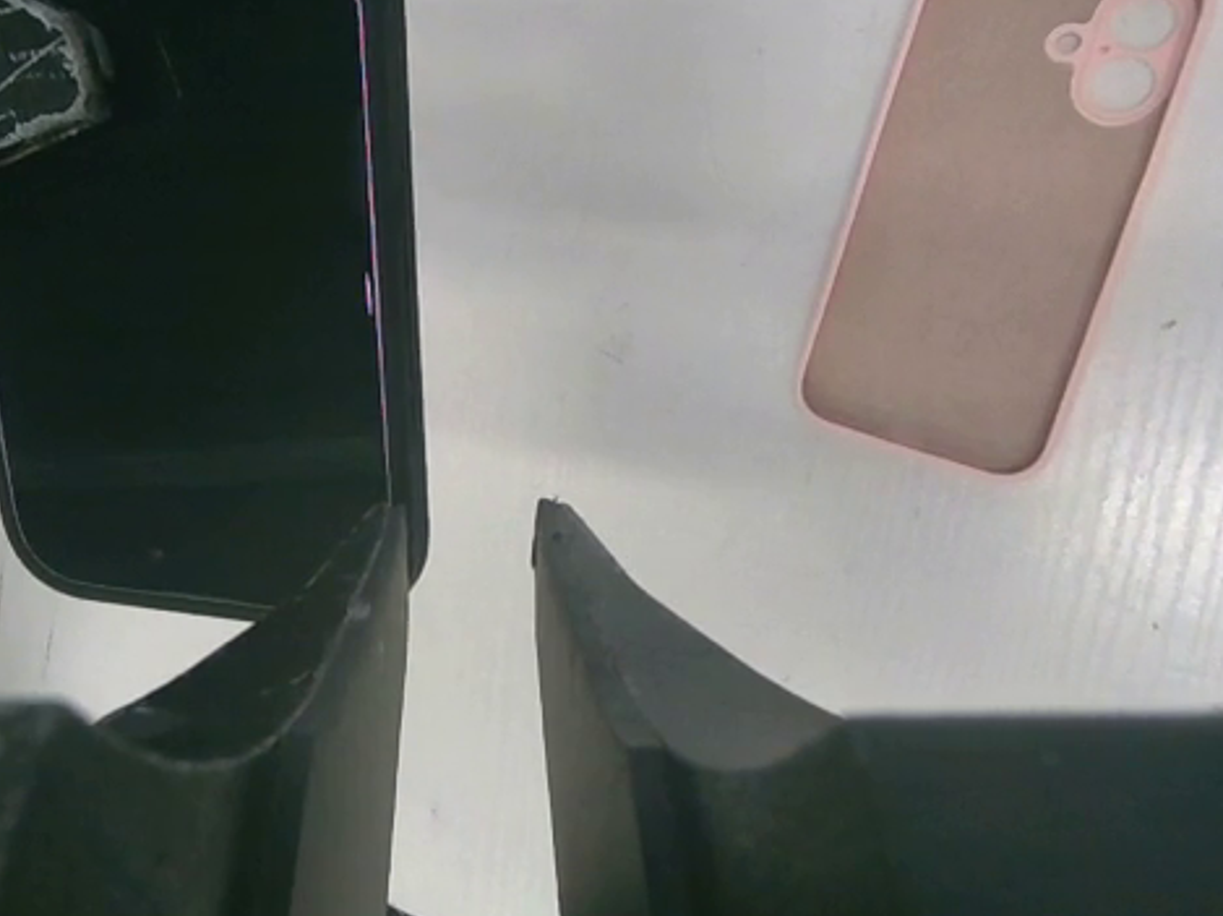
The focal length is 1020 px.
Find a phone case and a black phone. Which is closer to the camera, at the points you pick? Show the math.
Phone case: at (1044, 66), depth ≈ 29.0 cm
Black phone: at (186, 275), depth ≈ 15.3 cm
Comparison: 15.3 < 29.0
Answer: black phone
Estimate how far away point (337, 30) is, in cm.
13.6
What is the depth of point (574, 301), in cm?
36.1
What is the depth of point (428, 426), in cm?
39.0
